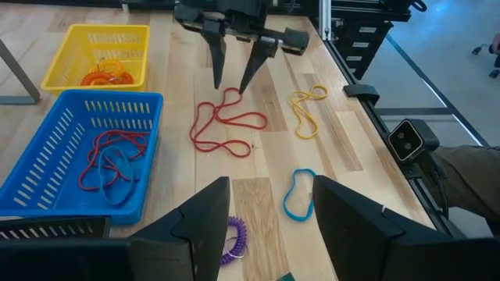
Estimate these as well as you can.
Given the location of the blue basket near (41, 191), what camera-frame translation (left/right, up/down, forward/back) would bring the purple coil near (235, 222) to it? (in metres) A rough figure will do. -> Left by 0.19 metres; up by 0.04 metres; back by 0.02 metres.
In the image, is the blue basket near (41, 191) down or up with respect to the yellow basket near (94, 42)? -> Down.
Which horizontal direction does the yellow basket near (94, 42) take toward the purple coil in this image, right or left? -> Right.
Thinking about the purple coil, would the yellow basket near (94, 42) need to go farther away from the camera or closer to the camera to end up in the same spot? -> Closer.
